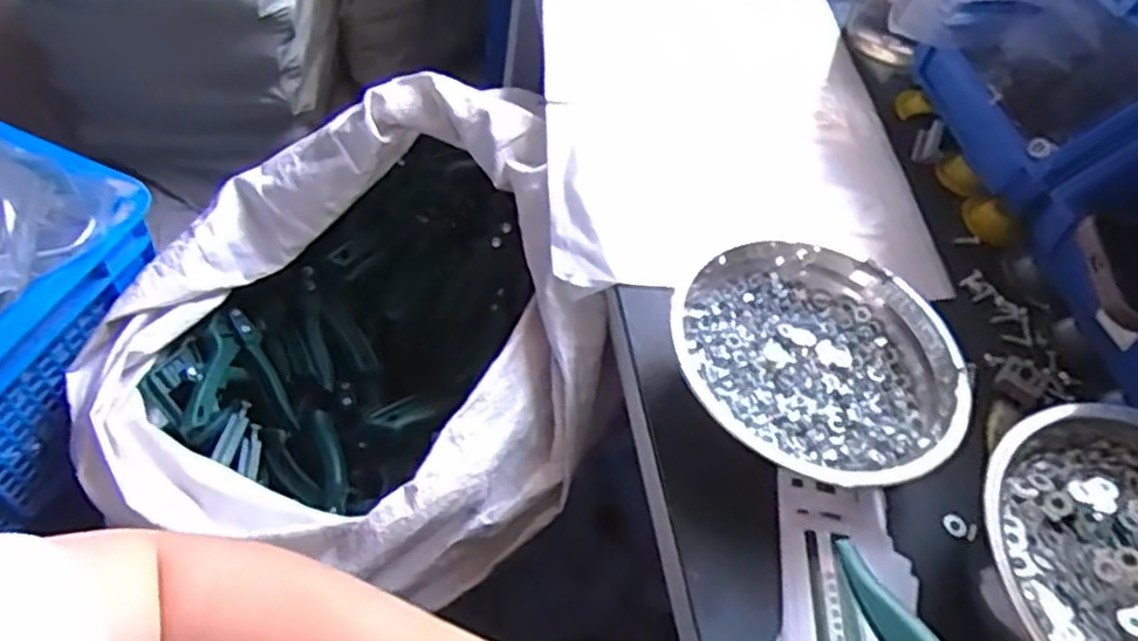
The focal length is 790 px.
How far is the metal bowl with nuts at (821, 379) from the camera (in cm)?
48.2
